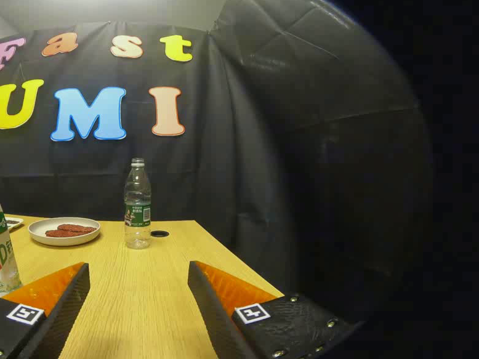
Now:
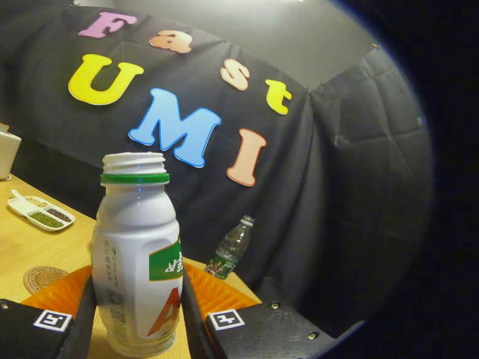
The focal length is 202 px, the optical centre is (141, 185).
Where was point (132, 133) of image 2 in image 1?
[54, 136]
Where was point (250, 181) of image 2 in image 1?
[179, 130]
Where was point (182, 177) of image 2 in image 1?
[111, 151]
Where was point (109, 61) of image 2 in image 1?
[14, 86]
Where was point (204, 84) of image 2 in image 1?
[99, 68]
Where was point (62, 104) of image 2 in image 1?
out of view
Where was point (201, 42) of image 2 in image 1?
[87, 34]
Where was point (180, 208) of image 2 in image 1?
[122, 179]
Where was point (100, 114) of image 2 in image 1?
[24, 132]
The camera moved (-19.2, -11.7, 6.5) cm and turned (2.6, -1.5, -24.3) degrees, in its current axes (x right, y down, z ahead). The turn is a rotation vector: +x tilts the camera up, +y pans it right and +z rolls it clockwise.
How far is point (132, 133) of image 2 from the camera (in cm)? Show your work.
In image 1: (54, 136)
Lens distortion: too large to triangulate
Depth ≈ 76.5 cm
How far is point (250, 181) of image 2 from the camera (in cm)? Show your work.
In image 1: (179, 130)
Lens distortion: too large to triangulate
Depth ≈ 76.5 cm
